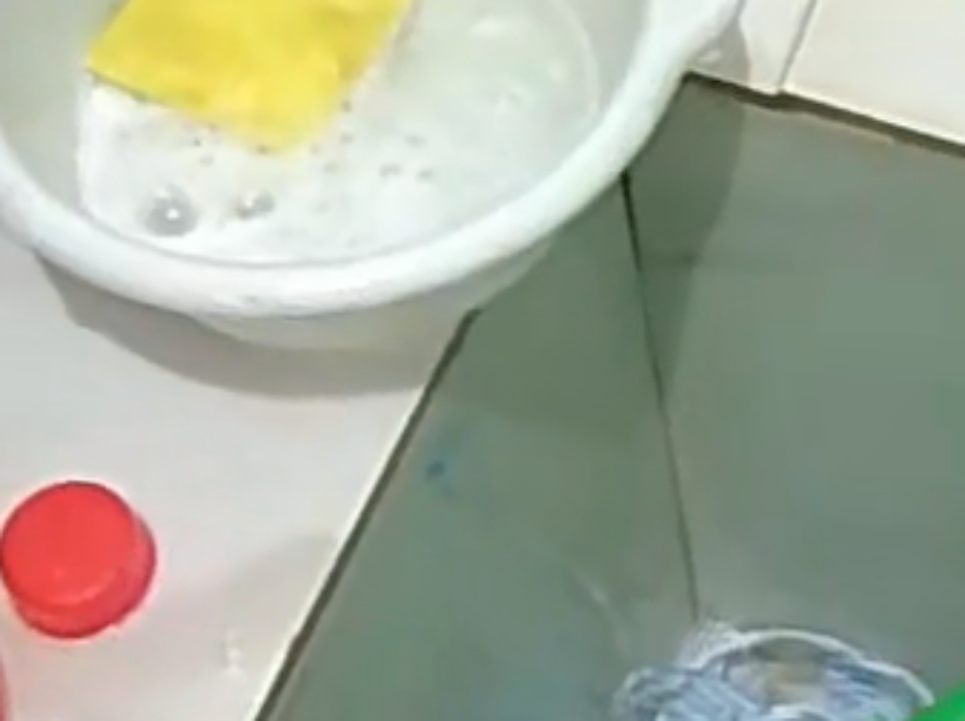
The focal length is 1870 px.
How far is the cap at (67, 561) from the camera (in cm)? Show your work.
Endpoints: (0, 560), (158, 560)
True size ~ 4.4 cm
Size in pixels = 158 - 0 = 158 px
Distance from the camera = focal length * true size / size in pixels = 1870 * 4.4 / 158 = 52.1 cm
